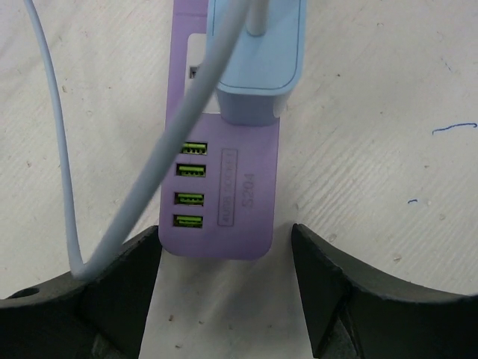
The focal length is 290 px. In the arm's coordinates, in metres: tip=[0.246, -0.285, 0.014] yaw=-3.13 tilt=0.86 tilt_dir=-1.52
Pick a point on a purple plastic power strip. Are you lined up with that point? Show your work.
Purple plastic power strip: pixel (237, 185)
Going straight down, the gripper lands at: (227, 230)
Error right in the picture: about 0.006 m
Error up in the picture: about 0.022 m
Picture right, in the arm's axes = (cos(yaw), sin(yaw)) = (cos(-3.13), sin(-3.13)) = (-1.000, -0.012)
Picture up, in the arm's axes = (-sin(yaw), cos(yaw)) = (0.012, -1.000)
Move = error right * picture right + error up * picture up = 0.006 * (-1.000, -0.012) + 0.022 * (0.012, -1.000) = (-0.006, -0.022) m
Target = tip + move = (0.246, -0.285) + (-0.006, -0.022) = (0.240, -0.307) m
Length of the move = sqrt((-0.006)^2 + (-0.022)^2) = 0.023 m
Lined up (within 0.02 m)? 0.023 >= 0.02, so no
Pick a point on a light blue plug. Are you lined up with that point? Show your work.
Light blue plug: pixel (261, 76)
Going straight down, the gripper lands at: (227, 230)
Error right in the picture: about 0.016 m
Error up in the picture: about 0.052 m
Picture right, in the arm's axes = (cos(yaw), sin(yaw)) = (cos(-3.13), sin(-3.13)) = (-1.000, -0.012)
Picture up, in the arm's axes = (-sin(yaw), cos(yaw)) = (0.012, -1.000)
Move = error right * picture right + error up * picture up = 0.016 * (-1.000, -0.012) + 0.052 * (0.012, -1.000) = (-0.015, -0.052) m
Target = tip + move = (0.246, -0.285) + (-0.015, -0.052) = (0.231, -0.337) m
Length of the move = sqrt((-0.015)^2 + (-0.052)^2) = 0.054 m
Lined up (within 0.02 m)? 0.054 >= 0.02, so no
